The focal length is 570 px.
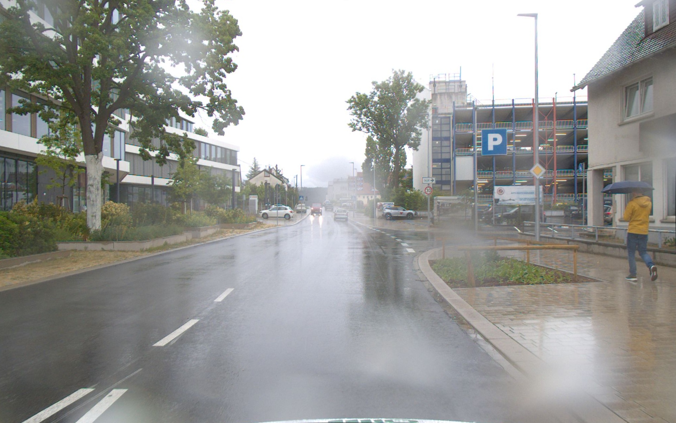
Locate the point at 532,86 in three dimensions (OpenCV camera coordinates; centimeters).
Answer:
(659, -403, 1982)

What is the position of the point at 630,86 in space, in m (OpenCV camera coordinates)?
(11.24, -4.53, 22.29)

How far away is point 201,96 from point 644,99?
1724 cm

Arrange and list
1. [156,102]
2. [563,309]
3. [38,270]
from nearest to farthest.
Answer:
[563,309] < [38,270] < [156,102]

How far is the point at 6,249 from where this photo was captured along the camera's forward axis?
46.1 ft

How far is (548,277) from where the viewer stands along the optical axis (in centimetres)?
1171

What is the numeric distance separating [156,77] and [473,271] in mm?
16959

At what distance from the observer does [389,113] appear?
71.6 meters

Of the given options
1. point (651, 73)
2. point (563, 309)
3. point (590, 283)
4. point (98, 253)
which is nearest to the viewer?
point (563, 309)

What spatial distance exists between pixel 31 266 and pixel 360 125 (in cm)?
6567

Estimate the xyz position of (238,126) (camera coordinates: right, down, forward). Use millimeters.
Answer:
(-4528, -3343, 24493)

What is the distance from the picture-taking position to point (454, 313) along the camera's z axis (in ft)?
28.0

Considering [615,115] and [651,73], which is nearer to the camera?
[651,73]

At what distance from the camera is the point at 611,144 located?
23.3m

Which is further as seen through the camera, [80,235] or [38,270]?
[80,235]

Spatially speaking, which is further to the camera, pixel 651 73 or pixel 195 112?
pixel 195 112

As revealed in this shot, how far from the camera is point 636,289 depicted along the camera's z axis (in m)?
10.0

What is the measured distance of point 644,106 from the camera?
21.3 m

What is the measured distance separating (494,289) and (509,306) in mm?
2021

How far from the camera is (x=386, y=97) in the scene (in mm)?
71254

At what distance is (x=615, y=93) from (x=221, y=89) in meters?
16.0

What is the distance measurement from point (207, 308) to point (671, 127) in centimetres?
1735

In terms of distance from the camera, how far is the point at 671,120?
19.1 meters
